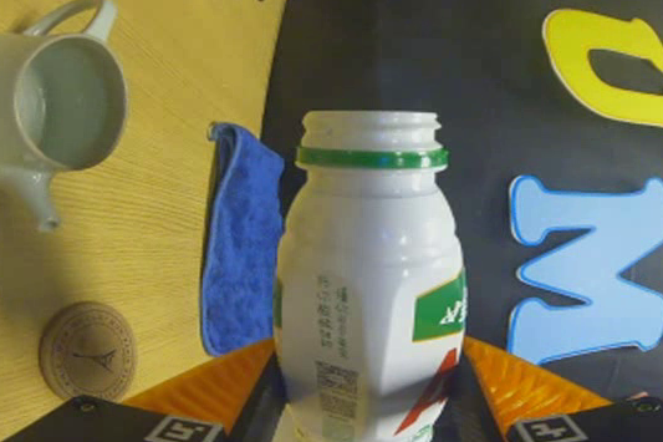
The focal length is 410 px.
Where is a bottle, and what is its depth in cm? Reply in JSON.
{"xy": [370, 283], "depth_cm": 9.4}
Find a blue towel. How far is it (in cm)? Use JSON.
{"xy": [243, 192], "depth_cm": 36.0}
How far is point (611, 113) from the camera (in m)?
0.516
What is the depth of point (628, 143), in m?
0.500
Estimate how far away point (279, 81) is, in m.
0.544
